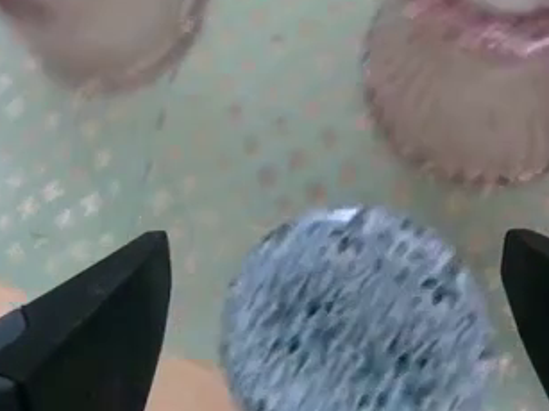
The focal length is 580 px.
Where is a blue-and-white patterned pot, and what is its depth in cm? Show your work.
Pixel: (349, 340)
Edges: (223, 362), (491, 329)
Apparent size = √((491 - 223)² + (362 - 329)²) = 270 px
Real size ≈ 6.2 cm
Distance from the camera = focal length · real size / apparent size = 580 · 6.2 / 270 = 13.3 cm
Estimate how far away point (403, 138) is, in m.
0.167
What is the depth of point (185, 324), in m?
0.182
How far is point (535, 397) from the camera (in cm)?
15.5
